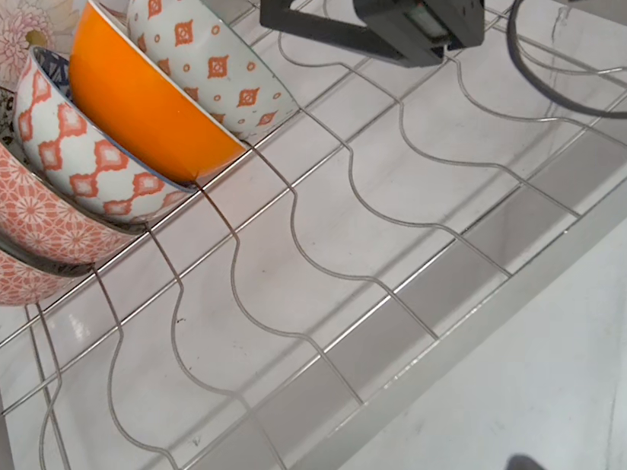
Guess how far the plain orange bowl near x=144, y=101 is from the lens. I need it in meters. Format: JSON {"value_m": 0.229}
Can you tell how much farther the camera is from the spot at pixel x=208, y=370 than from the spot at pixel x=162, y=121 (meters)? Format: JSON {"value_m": 0.042}
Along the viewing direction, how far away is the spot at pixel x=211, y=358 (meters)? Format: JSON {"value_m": 0.281}
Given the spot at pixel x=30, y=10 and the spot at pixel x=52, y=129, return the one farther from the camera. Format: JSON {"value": "spot at pixel x=30, y=10"}
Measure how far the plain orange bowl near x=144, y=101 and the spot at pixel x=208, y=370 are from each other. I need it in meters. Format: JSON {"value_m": 0.138}
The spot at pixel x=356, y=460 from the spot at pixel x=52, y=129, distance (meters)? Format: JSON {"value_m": 0.197}
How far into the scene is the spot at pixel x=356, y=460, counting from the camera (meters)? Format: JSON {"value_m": 0.237}
